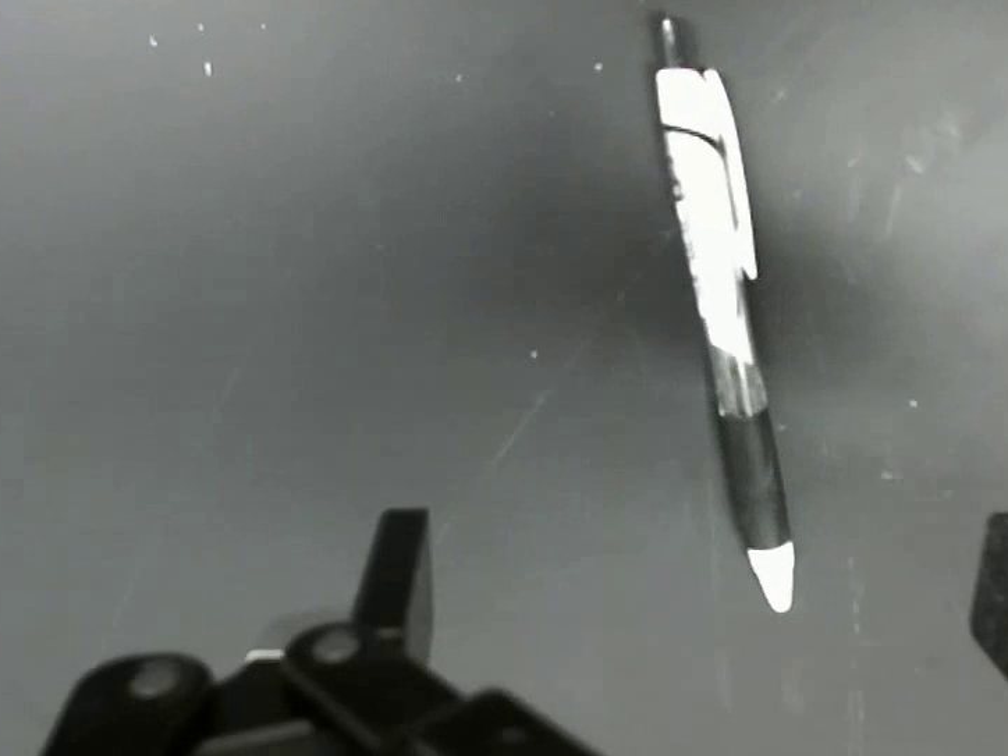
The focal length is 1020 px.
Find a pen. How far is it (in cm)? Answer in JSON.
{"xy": [712, 242], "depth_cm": 22.4}
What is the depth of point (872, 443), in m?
0.246
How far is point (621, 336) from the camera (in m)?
0.240
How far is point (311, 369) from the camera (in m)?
0.250
